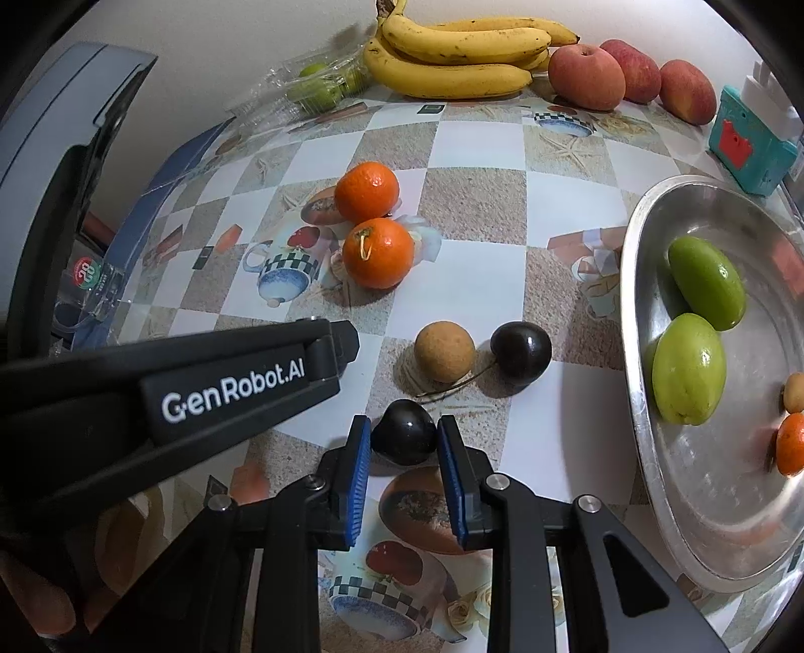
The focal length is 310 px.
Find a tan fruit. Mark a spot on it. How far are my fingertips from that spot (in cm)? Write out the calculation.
Where the fingertips would meet: pixel (402, 430), depth ≈ 12.9 cm
Tan fruit: pixel (445, 352), depth ≈ 12.3 cm
Ahead = object depth - fingertip depth = 12.3 - 12.9 = -0.6 cm
Right of the fingertips ≈ 1.7 cm
Down from the fingertips ≈ -3.4 cm
Distance = √(ahead² + right² + down²) = √((-0.6)² + 1.7² + (-3.4)²) = 3.8 cm
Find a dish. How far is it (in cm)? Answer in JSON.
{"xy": [636, 352], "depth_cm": 9.1}
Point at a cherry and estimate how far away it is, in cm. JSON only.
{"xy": [520, 354], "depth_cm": 11.8}
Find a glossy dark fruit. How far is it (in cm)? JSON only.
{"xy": [405, 438], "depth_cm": 11.5}
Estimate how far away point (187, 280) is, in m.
0.23
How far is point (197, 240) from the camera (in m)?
0.25
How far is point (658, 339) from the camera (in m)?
0.11
